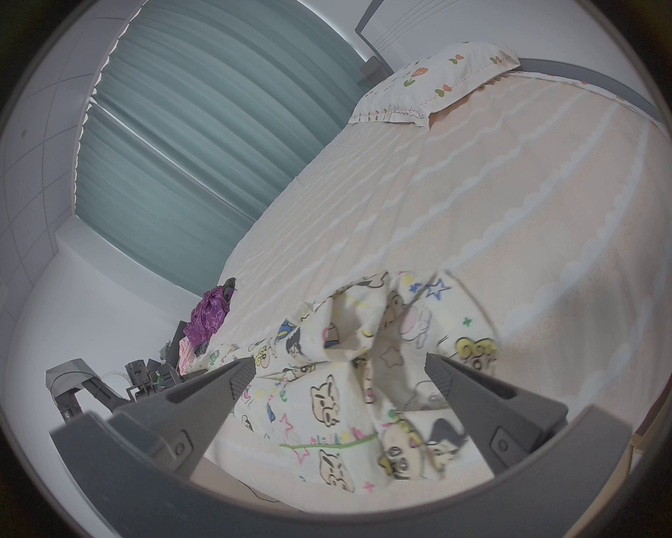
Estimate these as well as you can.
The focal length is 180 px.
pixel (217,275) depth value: 208 cm
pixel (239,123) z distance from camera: 106 cm
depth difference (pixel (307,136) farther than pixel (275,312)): 87 cm
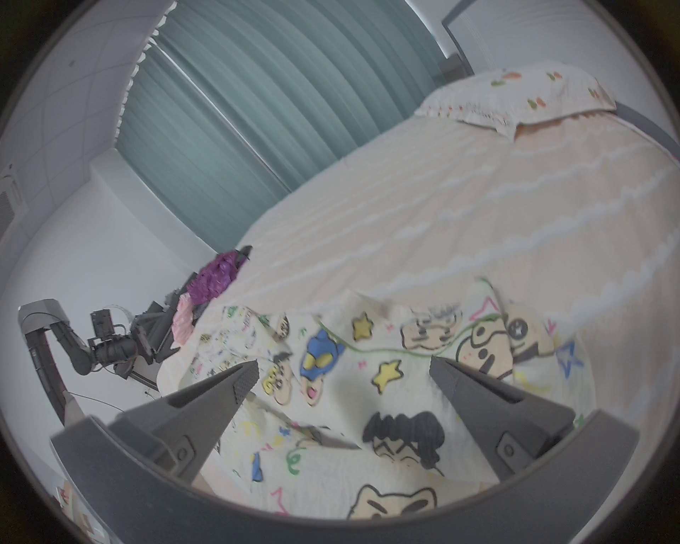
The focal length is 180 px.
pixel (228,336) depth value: 31 cm
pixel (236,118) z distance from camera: 112 cm
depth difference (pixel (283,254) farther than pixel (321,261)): 15 cm
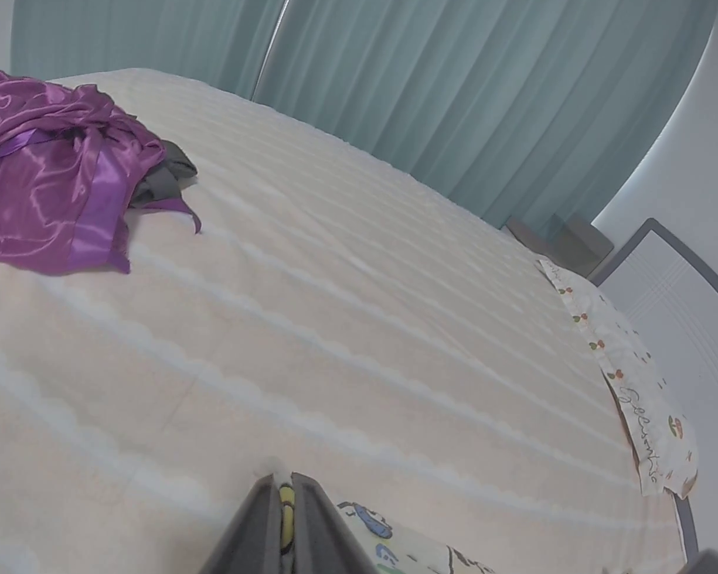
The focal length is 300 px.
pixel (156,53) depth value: 97 cm
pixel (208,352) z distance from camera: 19 cm
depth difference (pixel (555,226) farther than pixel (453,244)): 79 cm
